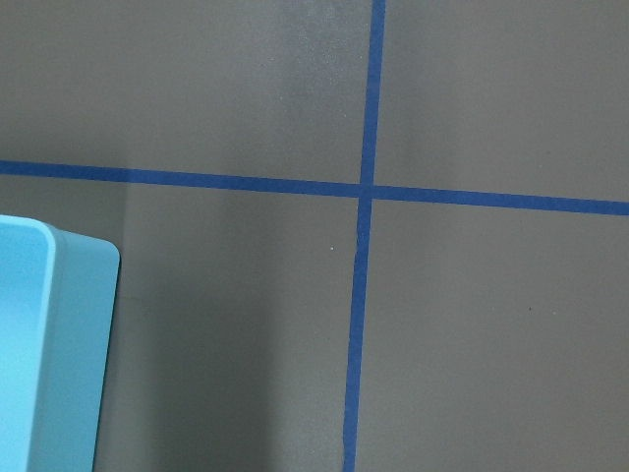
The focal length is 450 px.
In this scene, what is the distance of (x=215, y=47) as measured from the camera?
342 millimetres

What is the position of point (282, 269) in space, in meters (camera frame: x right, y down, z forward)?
(-0.024, 0.026, 0.336)

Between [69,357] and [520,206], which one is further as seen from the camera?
[520,206]

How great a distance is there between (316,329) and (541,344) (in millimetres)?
166

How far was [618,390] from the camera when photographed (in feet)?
1.093

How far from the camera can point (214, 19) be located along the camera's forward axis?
34.3 cm

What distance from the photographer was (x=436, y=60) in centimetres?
34.2

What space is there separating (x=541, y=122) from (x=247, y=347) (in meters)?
0.276

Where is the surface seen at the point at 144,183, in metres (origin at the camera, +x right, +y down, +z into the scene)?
(-0.126, -0.038, 0.337)

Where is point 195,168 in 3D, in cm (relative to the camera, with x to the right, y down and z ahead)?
(-8.9, -4.9, 33.8)

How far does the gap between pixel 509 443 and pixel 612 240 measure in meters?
0.169

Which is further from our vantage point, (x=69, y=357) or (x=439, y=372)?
(x=439, y=372)

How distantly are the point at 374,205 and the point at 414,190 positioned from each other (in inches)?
1.23

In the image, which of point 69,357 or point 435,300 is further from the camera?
point 435,300

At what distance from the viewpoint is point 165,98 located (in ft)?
1.116

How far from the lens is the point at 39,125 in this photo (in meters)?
0.339

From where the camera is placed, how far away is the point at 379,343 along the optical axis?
334 mm

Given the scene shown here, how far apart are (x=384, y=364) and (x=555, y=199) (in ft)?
0.581

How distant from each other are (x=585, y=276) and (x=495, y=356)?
89 mm

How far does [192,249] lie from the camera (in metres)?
0.336

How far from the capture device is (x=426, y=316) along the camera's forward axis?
1.097 feet
